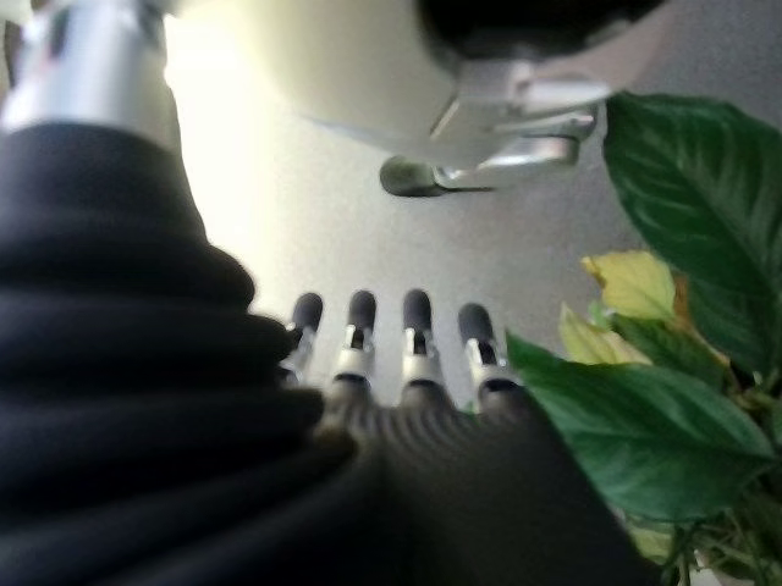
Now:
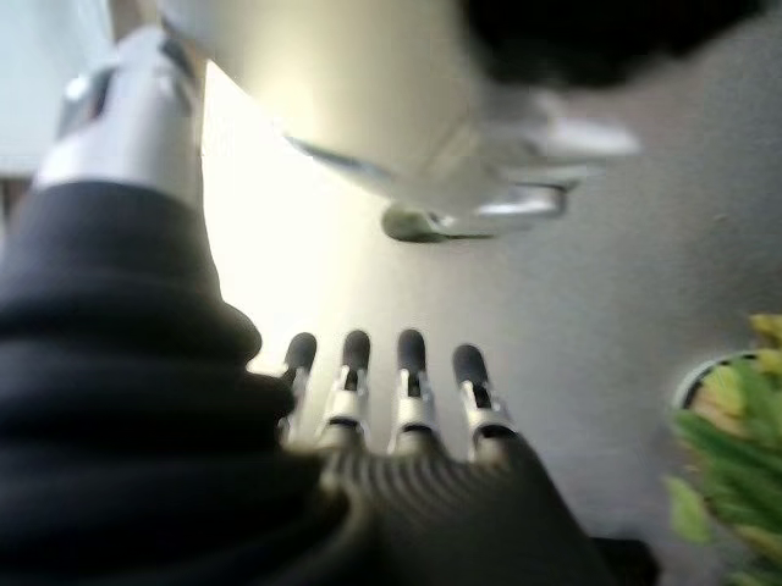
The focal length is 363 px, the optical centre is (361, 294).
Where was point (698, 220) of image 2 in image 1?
[570, 211]
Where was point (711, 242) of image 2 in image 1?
[588, 231]
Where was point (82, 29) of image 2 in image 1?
out of view
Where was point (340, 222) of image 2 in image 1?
[249, 247]
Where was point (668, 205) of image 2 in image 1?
[537, 201]
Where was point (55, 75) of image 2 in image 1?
out of view
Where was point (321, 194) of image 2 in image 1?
[230, 225]
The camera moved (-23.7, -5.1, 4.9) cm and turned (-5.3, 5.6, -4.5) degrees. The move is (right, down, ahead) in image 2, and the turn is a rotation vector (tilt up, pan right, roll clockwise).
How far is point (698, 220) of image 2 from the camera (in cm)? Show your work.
Match in image 1: (570, 211)
Lens distortion: small
With the camera's turn undone = (570, 211) rotated by (5.3, -5.6, 4.5) degrees = (536, 195)
Shift in x = 536 - 698 = -162 px
Pixels from centre = 536 - 361 = 175 px
Depth = (focal length * move right - pixels from centre * move ahead) / shift = (363 * (-23.7) - 175 * 4.9) / (-162) = (-8603.1 - 857.5) / (-162) = -9460.6 / (-162) = 58.4 cm
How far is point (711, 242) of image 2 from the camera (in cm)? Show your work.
Match in image 1: (588, 231)
Lens distortion: small
With the camera's turn undone = (588, 231) rotated by (5.3, -5.6, 4.5) degrees = (550, 216)
Shift in x = 550 - 711 = -161 px
Pixels from centre = 550 - 361 = 189 px
Depth = (focal length * move right - pixels from centre * move ahead) / shift = (363 * (-23.7) - 189 * 4.9) / (-161) = (-8603.1 - 926.1) / (-161) = -9529.2 / (-161) = 59.2 cm
